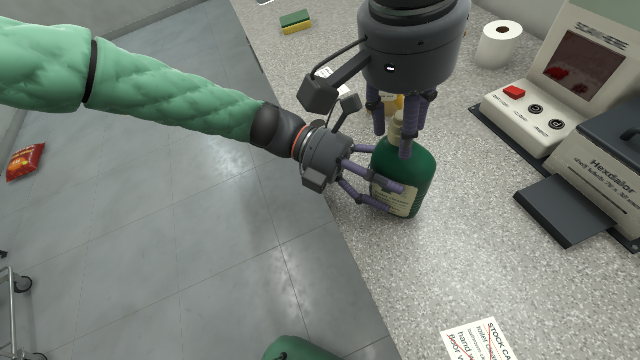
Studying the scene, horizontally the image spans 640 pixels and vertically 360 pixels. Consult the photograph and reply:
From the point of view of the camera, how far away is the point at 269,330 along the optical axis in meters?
1.25

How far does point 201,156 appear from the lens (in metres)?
1.96

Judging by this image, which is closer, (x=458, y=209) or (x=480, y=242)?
(x=480, y=242)

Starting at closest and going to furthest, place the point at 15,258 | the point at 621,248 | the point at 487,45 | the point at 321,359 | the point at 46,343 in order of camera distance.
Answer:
the point at 621,248 → the point at 487,45 → the point at 321,359 → the point at 46,343 → the point at 15,258

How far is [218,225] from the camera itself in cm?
161.1

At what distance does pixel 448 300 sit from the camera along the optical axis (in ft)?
1.25

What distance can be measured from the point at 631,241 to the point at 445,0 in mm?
455

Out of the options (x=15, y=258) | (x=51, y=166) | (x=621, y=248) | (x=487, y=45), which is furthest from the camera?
(x=51, y=166)

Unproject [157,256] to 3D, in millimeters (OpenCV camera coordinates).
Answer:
(-973, 458, 1581)

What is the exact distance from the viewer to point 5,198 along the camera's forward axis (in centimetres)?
216.2

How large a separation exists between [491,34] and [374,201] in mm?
456

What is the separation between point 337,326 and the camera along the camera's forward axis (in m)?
1.20

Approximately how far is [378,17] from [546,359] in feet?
1.44

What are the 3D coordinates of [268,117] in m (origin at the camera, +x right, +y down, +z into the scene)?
(-0.082, -0.100, 0.422)

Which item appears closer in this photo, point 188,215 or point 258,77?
point 188,215

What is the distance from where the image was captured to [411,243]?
435 millimetres

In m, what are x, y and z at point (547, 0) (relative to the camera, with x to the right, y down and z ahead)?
(0.496, -0.391, 0.576)

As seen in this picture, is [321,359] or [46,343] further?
[46,343]

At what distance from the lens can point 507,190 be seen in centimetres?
44.9

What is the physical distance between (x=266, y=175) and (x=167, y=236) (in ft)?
2.34

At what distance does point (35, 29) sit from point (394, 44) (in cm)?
30.3

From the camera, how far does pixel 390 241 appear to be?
17.46 inches

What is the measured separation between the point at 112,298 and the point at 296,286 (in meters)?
1.08
